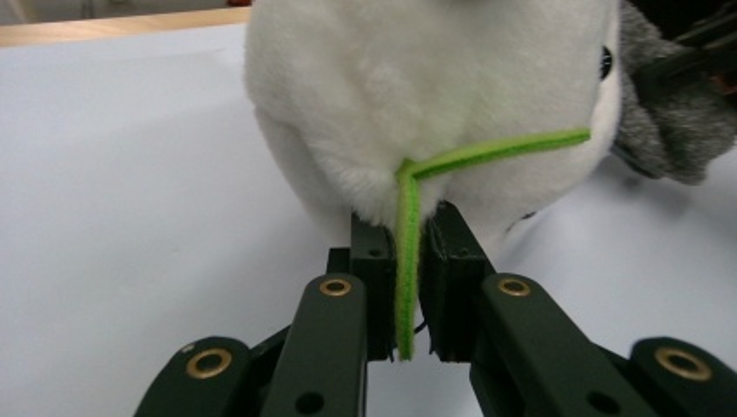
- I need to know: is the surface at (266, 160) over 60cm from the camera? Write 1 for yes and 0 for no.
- 0
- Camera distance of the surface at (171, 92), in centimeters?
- 24.3cm
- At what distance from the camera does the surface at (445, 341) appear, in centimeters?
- 8.2cm
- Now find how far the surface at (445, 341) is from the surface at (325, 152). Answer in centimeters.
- 5.0cm
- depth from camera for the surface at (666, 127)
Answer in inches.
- 10.4in
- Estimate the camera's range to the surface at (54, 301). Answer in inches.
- 5.8in
